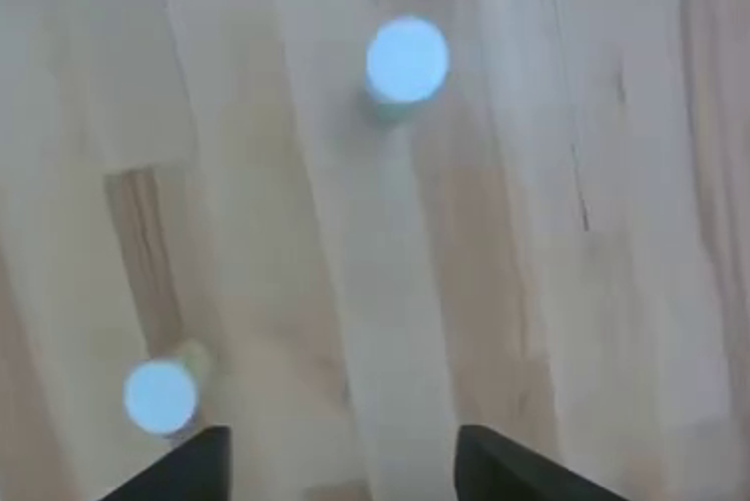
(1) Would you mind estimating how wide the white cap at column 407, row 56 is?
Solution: The breadth of the white cap at column 407, row 56 is about 2.5 cm.
